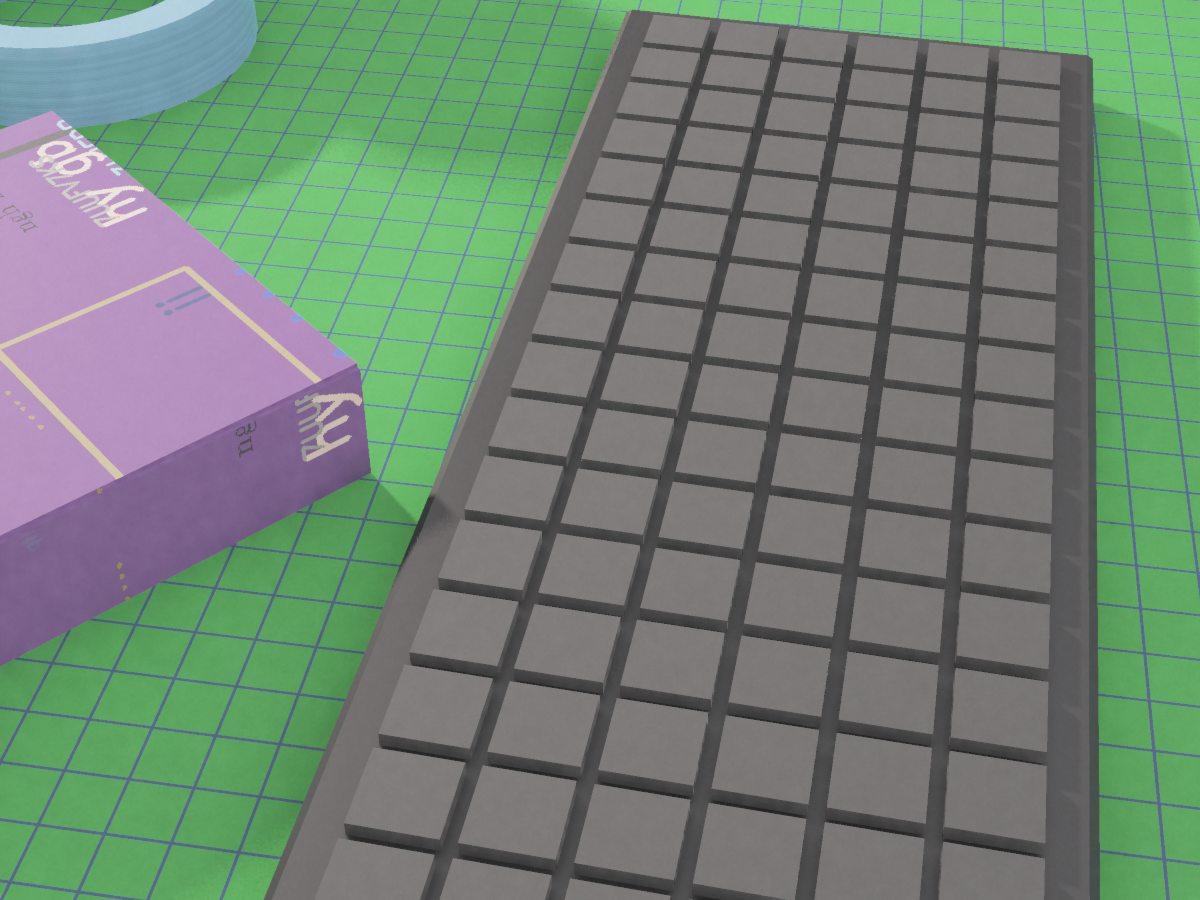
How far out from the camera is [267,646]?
1.118 ft

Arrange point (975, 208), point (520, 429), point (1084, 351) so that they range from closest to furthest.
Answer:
point (520, 429), point (1084, 351), point (975, 208)

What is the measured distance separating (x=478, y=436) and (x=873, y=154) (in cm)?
13.9

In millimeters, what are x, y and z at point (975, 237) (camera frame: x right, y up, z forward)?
(88, 50, 421)

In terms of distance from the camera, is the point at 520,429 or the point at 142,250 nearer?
the point at 520,429

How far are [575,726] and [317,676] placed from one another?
58 mm

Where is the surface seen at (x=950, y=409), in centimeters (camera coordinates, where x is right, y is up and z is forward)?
(7.2, 0.8, 36.9)

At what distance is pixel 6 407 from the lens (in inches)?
13.74

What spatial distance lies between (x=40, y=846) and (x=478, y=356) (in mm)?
152

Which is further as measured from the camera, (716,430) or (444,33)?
(444,33)

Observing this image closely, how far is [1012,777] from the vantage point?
29.7 cm

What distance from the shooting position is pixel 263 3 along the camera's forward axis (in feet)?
1.764

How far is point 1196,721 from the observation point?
1.076 ft

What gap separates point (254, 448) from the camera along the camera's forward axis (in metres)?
0.352

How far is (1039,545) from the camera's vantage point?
13.32 inches

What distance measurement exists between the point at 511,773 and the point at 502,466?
0.252ft

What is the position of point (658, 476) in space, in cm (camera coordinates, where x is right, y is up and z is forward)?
(1.2, -0.5, 35.5)

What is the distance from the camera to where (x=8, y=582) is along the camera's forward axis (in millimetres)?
327

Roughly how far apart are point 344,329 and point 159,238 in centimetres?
4.8

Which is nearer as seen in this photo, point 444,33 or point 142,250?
point 142,250

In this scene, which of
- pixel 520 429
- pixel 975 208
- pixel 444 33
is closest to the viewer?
pixel 520 429

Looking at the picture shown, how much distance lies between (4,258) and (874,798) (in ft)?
0.723

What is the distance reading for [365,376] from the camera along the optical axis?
40.3 cm
